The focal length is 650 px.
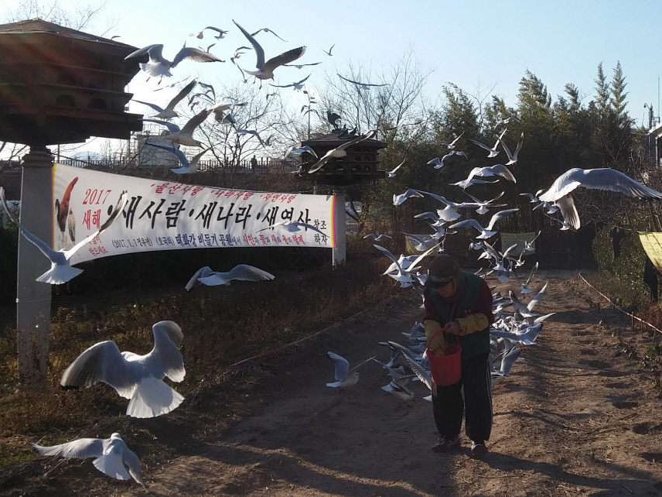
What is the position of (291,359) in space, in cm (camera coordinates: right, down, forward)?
(-46, 130, 762)

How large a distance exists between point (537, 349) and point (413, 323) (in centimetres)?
245

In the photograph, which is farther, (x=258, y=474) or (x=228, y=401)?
(x=228, y=401)

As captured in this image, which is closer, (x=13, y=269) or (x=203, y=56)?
(x=203, y=56)

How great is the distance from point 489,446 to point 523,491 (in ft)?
2.78

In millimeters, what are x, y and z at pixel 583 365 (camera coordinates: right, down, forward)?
(2942, 1365, 7579)

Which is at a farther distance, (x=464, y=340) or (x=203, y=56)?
(x=203, y=56)

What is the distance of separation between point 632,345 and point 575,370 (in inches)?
64.1

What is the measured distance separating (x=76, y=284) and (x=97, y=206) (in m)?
7.04

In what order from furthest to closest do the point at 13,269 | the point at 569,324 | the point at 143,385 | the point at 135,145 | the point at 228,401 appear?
the point at 135,145, the point at 13,269, the point at 569,324, the point at 228,401, the point at 143,385

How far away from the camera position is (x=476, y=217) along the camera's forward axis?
21604 millimetres

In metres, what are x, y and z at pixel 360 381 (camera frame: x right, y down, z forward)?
(0.31, 1.43, 6.99)

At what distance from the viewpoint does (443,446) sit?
4.73 m

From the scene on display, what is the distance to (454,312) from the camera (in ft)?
15.0

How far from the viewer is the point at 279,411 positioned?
5.93 meters

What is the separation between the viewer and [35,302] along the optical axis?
5859 millimetres

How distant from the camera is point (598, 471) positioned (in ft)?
14.1

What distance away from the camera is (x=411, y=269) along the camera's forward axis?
7682 millimetres

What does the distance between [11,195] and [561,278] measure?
60.1ft

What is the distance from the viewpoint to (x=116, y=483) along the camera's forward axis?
428 centimetres

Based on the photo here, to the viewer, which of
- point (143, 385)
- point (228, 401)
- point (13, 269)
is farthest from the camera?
point (13, 269)

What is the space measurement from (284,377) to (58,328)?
345 centimetres

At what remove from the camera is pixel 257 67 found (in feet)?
20.1
